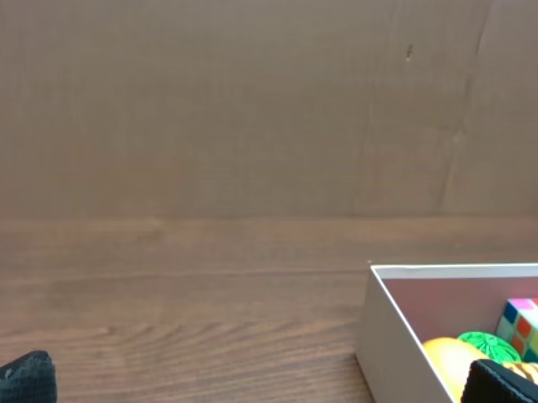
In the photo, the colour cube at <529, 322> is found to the right of the gripper.
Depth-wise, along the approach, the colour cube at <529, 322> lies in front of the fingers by 0.20 m.
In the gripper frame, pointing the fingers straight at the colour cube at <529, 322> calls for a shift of 0.22 m to the right and 0.15 m down.
